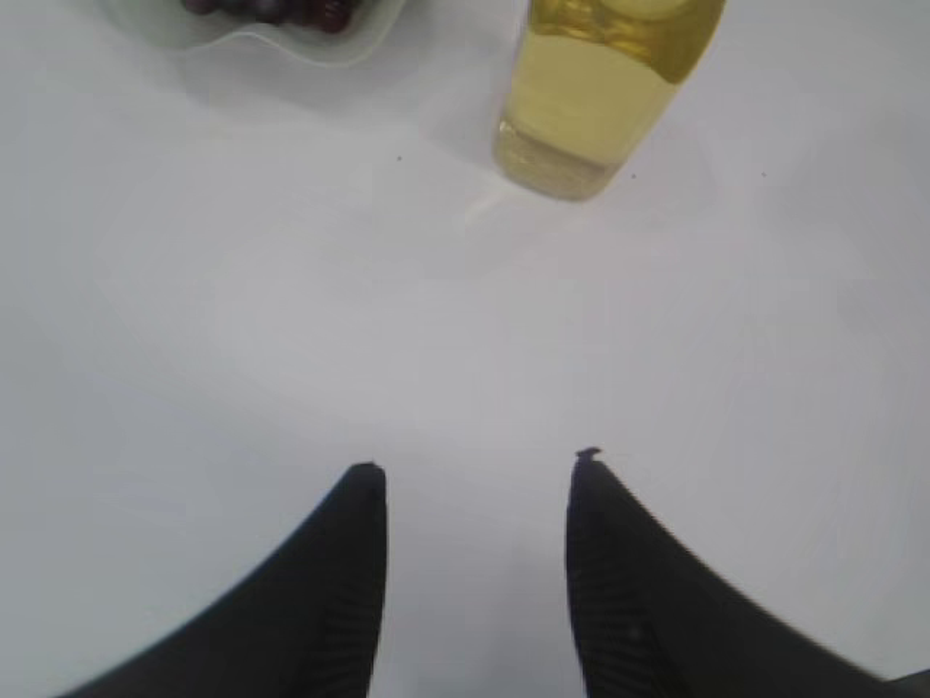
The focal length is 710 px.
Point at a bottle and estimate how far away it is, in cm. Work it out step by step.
Pixel: (602, 64)
Opposite edges: (516, 66), (665, 105)
Span in pixels = √((665 - 516)² + (105 - 66)²) = 154 px
Real span ≈ 5.6 cm
Distance from the camera = focal length × real span / span in pixels = 710 × 5.6 / 154 = 25.8 cm
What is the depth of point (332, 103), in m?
0.349
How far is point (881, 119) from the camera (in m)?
0.370
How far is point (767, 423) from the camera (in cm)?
34.0
